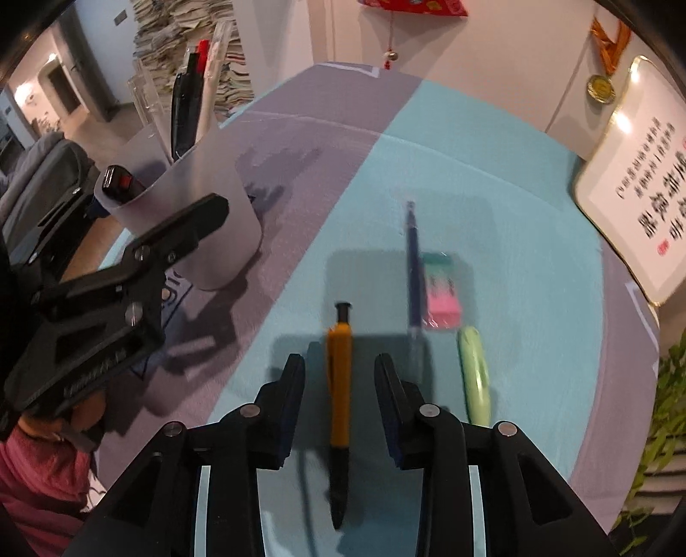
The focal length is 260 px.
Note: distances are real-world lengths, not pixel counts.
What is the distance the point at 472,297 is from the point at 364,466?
12.2 cm

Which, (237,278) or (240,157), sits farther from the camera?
(240,157)

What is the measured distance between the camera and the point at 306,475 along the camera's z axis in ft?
0.391

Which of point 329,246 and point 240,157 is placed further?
point 240,157

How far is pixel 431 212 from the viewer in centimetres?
17.9

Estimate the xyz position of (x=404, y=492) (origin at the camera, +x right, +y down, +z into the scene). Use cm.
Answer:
(3.6, 11.3, 11.3)

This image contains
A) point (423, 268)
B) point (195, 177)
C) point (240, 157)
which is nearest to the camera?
point (195, 177)

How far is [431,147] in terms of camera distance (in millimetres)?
208

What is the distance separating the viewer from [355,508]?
111 mm

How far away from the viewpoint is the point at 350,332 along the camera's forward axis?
146 millimetres

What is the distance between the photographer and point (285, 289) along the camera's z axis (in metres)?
0.161

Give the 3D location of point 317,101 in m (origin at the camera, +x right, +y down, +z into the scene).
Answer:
(-0.027, -0.216, 0.242)

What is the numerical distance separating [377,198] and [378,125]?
0.334 ft

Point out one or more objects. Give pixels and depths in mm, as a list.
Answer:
- pink-and-green eraser [442, 291]: 147 mm
- dark blue pen [413, 274]: 160 mm
- cup [227, 246]: 142 mm
- green highlighter [474, 377]: 127 mm

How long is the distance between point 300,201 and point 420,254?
95 millimetres

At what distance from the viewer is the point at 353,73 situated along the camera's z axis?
27.9 cm

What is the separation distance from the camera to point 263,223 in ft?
0.589

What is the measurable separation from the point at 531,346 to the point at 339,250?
147 millimetres
